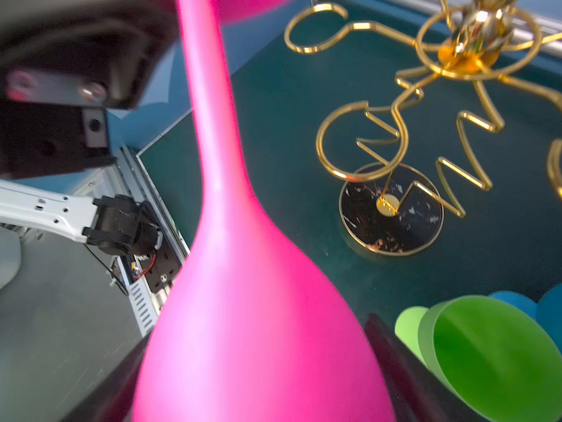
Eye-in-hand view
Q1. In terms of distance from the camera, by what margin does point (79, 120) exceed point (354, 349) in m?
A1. 0.026 m

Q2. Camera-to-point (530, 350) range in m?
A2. 0.228 m

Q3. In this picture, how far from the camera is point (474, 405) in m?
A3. 0.235 m

